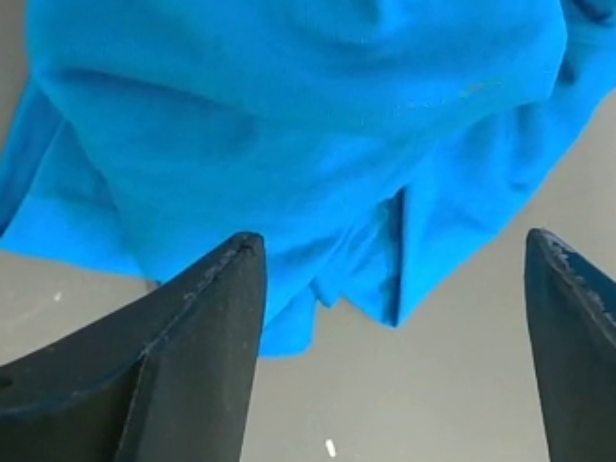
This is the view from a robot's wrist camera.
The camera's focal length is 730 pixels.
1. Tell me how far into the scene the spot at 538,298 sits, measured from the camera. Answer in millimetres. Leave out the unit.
131
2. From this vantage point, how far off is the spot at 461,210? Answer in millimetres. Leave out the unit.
274
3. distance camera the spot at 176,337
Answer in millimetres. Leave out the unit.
96
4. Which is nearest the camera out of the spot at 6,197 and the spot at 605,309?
spot at 605,309
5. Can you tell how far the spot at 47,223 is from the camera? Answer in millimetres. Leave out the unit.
207
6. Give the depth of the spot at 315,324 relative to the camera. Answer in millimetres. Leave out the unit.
270
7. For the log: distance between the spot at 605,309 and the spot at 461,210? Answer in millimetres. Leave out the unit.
178
